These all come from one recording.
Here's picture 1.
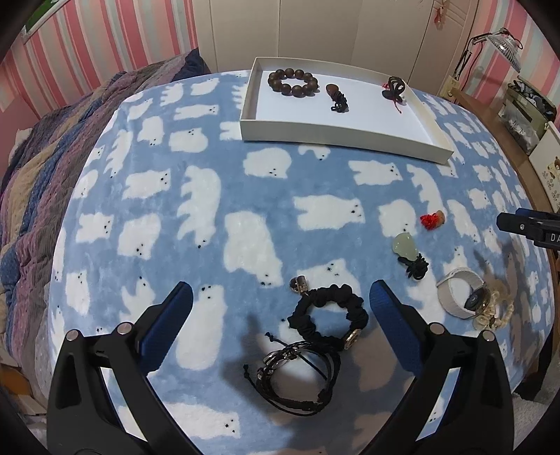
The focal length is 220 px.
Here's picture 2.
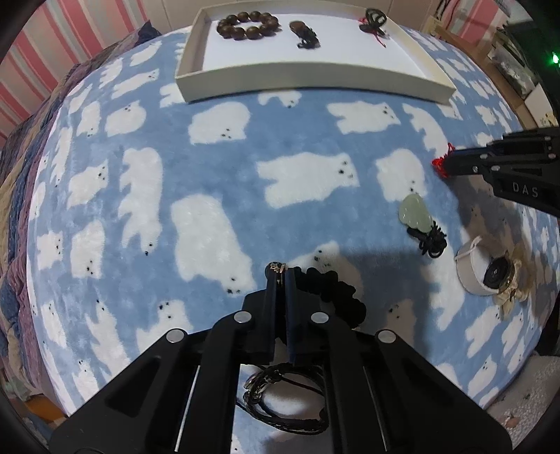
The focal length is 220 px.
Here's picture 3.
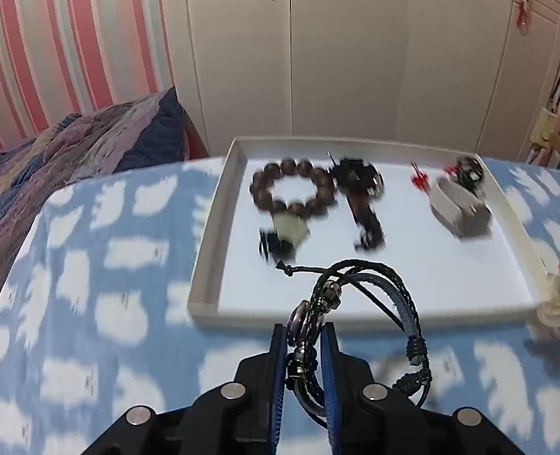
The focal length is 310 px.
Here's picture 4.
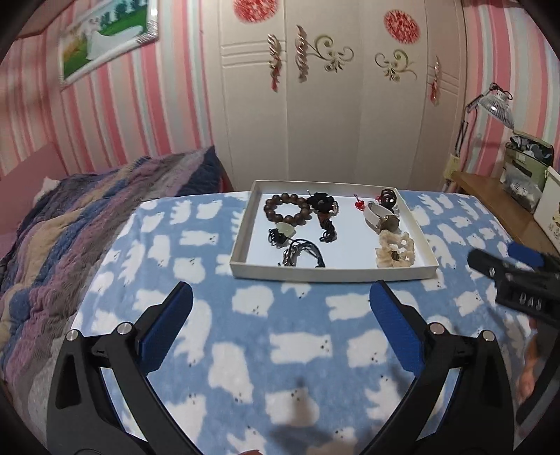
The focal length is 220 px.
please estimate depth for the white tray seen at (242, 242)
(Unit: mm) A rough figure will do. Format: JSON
{"estimate_mm": 361}
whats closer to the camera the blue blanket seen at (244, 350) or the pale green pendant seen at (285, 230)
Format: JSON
{"estimate": "blue blanket"}
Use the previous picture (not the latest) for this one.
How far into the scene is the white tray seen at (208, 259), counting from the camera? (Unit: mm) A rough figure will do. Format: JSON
{"estimate_mm": 265}
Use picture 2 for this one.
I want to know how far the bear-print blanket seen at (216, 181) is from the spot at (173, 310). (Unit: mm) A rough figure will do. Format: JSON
{"estimate_mm": 103}
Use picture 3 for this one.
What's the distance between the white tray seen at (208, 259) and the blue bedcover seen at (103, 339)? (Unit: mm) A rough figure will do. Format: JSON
{"estimate_mm": 123}
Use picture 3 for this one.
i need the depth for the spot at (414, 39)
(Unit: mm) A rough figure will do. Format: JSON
{"estimate_mm": 852}
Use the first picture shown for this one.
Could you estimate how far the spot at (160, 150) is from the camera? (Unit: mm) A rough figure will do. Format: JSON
{"estimate_mm": 258}
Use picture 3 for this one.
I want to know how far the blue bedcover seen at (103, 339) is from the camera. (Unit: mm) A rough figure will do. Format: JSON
{"estimate_mm": 228}
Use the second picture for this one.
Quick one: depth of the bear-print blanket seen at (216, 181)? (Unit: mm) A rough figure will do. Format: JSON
{"estimate_mm": 160}
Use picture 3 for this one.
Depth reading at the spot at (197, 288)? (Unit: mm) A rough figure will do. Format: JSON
{"estimate_mm": 235}
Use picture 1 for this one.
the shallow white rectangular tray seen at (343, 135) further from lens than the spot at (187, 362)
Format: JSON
{"estimate": true}
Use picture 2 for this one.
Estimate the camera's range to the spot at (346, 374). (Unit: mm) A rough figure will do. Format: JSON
{"estimate_mm": 50}
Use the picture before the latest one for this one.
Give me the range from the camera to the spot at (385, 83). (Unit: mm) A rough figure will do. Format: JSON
{"estimate_mm": 985}
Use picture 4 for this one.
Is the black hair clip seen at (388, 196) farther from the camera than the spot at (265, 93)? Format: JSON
{"estimate": false}
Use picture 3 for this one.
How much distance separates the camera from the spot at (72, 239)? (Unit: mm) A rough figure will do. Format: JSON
{"estimate_mm": 315}
